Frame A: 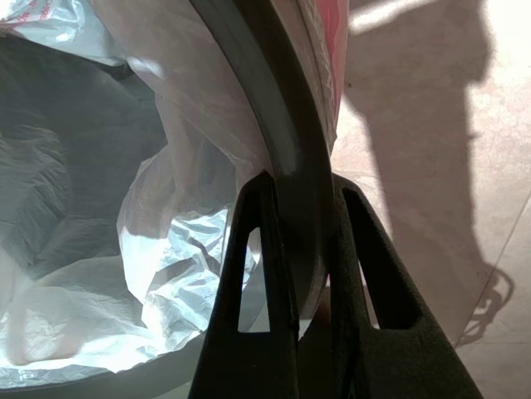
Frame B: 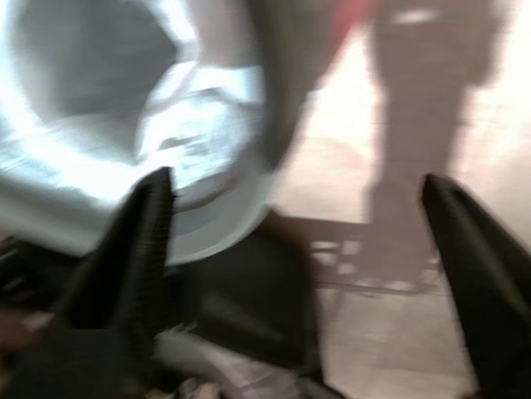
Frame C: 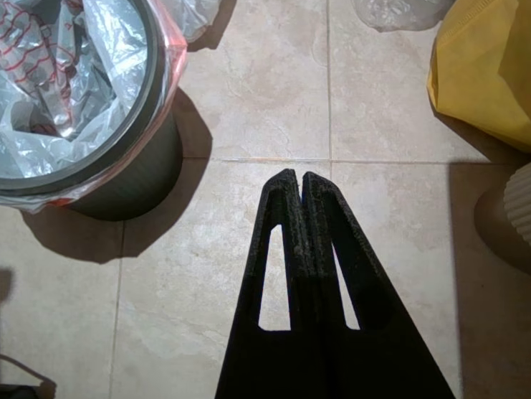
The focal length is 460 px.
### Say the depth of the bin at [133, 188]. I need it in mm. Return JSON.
{"result_mm": 561}

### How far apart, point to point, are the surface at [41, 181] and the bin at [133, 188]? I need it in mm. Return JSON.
{"result_mm": 160}

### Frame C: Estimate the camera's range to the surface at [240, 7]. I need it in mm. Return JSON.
{"result_mm": 732}

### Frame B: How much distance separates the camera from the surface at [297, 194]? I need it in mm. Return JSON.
{"result_mm": 641}

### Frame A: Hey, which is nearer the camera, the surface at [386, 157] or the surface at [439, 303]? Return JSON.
{"result": "surface at [386, 157]"}

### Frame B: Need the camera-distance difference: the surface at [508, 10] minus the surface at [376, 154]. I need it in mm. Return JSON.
{"result_mm": -154}

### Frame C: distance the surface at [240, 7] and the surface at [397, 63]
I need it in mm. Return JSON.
{"result_mm": 261}

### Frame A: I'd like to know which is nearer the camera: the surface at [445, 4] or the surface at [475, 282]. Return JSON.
{"result": "surface at [445, 4]"}

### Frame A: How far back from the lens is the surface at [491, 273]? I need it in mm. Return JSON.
{"result_mm": 579}

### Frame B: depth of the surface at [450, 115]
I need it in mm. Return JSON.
{"result_mm": 511}

